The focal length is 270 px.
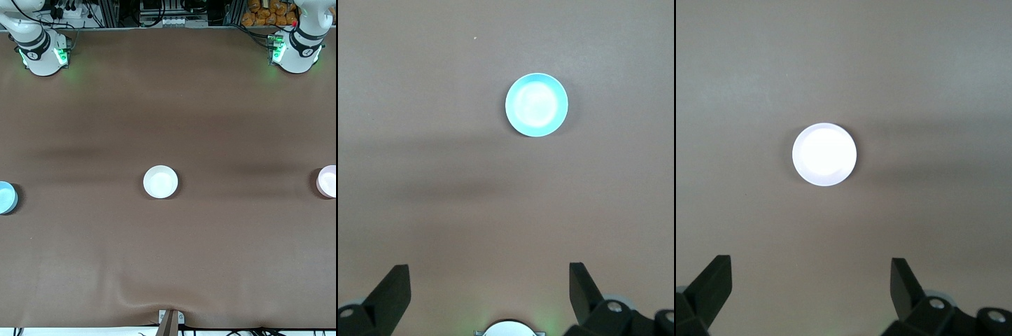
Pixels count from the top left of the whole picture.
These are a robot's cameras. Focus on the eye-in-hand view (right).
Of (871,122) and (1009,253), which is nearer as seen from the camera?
(871,122)

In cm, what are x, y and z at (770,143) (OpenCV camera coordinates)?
(-14.8, -4.8, 53.6)

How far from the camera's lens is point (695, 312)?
4.37 inches

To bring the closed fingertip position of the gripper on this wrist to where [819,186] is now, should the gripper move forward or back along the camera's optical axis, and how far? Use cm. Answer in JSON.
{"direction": "forward", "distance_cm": 39.5}

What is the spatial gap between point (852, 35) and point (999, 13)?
0.870 feet

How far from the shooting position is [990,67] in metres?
0.521

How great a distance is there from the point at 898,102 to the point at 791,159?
0.239 metres

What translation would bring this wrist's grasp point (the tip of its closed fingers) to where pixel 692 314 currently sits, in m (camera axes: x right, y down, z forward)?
(-0.037, -0.009, -0.066)

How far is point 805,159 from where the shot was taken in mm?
542

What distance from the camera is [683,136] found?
20.74 inches

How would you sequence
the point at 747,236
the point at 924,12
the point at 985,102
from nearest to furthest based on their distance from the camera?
the point at 924,12
the point at 985,102
the point at 747,236

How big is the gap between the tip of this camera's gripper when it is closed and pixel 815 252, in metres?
0.442

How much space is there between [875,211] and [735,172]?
0.301 metres

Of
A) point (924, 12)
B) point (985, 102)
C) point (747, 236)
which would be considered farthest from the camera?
point (747, 236)

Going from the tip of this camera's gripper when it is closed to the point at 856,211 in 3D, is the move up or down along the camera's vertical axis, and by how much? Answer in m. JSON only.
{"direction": "down", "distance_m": 0.028}

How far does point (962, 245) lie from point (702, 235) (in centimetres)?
55.9

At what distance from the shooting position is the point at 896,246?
0.587 m

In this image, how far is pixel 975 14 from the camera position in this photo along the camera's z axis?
502 mm

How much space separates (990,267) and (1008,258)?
4.1cm

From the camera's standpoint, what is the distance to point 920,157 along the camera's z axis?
21.70 inches

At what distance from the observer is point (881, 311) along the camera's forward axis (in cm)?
61.8

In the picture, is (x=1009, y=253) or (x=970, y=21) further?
(x=1009, y=253)

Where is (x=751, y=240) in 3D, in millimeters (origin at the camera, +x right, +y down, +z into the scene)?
(-202, 159, 576)

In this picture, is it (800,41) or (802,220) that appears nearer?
(800,41)

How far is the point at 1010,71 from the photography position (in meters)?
0.523

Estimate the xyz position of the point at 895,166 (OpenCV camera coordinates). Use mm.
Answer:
(103, -2, 554)

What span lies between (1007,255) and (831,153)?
0.438 m
